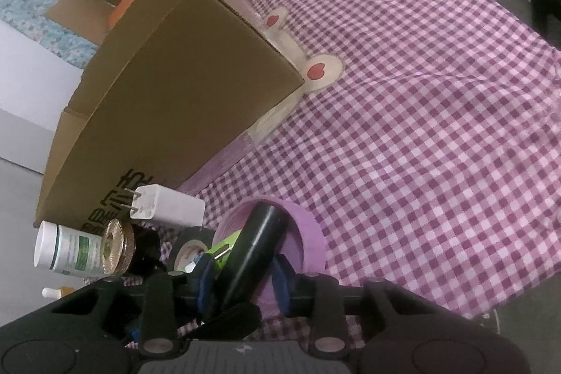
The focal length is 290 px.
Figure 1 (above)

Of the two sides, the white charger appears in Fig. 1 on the left.
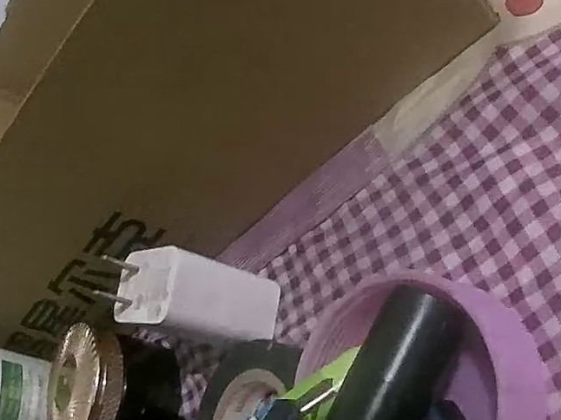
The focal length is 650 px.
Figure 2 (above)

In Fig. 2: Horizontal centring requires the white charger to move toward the right.
